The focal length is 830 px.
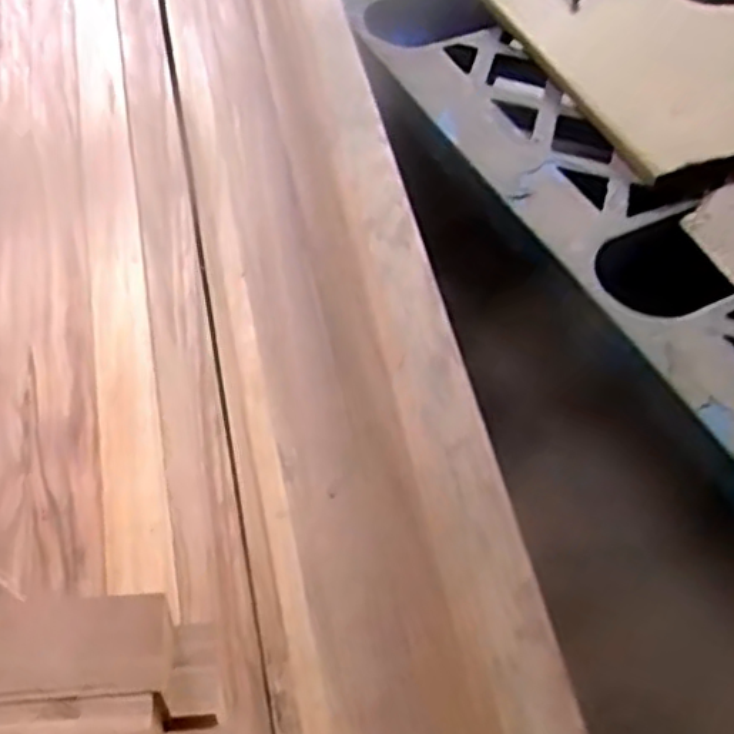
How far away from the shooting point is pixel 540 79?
923 millimetres

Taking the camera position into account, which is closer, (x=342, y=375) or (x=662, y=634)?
(x=342, y=375)

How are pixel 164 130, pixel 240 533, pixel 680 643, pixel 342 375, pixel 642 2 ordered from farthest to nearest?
pixel 642 2 > pixel 164 130 > pixel 680 643 > pixel 342 375 > pixel 240 533

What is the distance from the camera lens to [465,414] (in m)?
0.543

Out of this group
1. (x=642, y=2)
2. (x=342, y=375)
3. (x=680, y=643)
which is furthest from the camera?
(x=642, y=2)

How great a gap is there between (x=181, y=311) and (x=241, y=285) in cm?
5.4

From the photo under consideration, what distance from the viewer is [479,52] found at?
3.031 ft

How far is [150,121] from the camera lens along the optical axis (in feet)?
2.481

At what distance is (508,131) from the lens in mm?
859

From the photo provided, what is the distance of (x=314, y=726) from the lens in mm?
466

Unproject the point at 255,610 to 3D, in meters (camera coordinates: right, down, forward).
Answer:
(-0.068, 0.148, 0.502)

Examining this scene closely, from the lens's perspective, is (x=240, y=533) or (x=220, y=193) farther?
(x=220, y=193)

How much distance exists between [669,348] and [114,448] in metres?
0.450

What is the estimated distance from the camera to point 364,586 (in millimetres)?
508

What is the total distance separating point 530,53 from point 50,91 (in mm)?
507

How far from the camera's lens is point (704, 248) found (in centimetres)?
77.7

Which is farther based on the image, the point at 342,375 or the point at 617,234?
the point at 617,234

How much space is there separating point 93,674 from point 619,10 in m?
0.931

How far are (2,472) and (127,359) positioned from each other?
0.399 feet

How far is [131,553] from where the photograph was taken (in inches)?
20.64

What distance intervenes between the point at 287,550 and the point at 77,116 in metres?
0.459

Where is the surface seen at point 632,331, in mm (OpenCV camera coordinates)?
(224, -31, 715)

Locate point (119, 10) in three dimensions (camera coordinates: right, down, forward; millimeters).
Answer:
(-252, -361, 821)
